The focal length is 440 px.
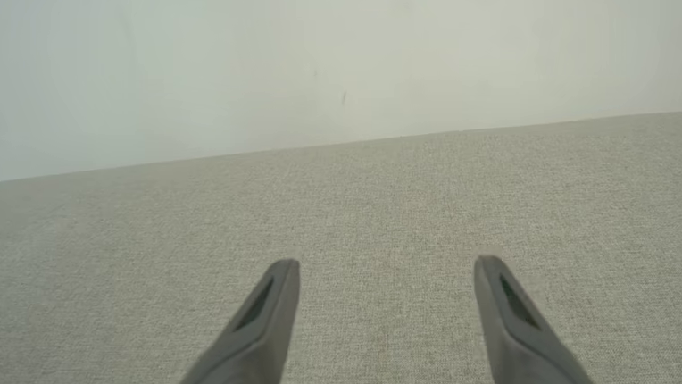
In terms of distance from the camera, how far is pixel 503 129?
0.43m

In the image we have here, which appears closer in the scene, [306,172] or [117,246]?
[117,246]

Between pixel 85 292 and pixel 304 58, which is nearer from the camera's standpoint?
pixel 85 292

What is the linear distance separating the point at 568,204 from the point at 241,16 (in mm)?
490

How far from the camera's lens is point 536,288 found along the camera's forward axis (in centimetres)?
22.9

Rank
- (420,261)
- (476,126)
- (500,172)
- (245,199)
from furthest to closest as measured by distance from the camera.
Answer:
1. (476,126)
2. (245,199)
3. (500,172)
4. (420,261)

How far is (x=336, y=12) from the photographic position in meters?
0.59

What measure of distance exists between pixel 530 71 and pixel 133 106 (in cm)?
56.5

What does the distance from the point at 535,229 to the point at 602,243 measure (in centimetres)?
4.2

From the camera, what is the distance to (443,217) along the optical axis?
302mm

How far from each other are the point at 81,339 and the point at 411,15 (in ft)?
1.63

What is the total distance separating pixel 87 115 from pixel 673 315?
0.78 metres

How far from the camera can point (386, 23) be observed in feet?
1.92

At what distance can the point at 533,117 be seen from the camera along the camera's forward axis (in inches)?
23.56

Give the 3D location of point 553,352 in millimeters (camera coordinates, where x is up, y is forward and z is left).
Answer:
(-29, 72, -39)

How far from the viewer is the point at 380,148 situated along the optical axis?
0.44 meters

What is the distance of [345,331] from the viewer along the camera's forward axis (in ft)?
0.77

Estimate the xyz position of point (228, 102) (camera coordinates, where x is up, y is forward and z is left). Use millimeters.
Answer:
(125, 677, 156)

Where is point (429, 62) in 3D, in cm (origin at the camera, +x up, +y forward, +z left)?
(16.9, 59.7, -11.8)

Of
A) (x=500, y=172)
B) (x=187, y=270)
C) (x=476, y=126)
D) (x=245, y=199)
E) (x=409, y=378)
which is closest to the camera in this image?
(x=409, y=378)

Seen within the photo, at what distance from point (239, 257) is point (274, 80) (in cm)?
39.1

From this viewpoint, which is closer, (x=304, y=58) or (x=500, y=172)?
(x=500, y=172)

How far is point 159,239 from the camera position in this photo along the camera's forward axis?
1.151ft
